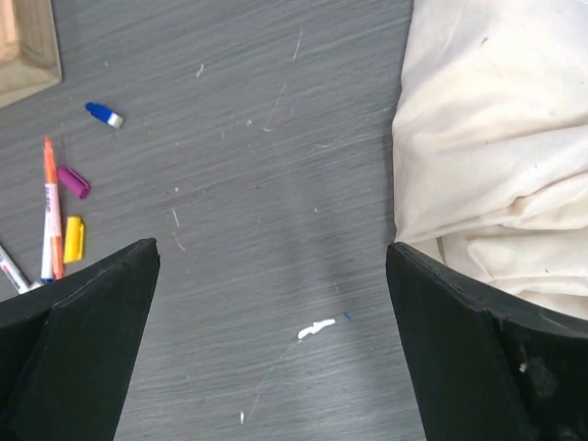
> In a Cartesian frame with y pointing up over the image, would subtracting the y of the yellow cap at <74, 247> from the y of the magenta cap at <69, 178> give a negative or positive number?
positive
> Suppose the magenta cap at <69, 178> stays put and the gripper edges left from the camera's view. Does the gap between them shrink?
yes
